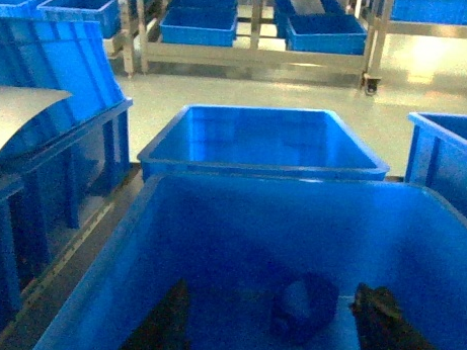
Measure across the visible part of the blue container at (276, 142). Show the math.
Actual size ~ 31.7 cm
Edges: (151, 142), (363, 143)
Size in the image = sqrt((363 - 151)**2 + (143 - 142)**2) = 212 px
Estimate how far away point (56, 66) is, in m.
0.60
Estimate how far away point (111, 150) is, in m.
0.78
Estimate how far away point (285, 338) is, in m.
0.44
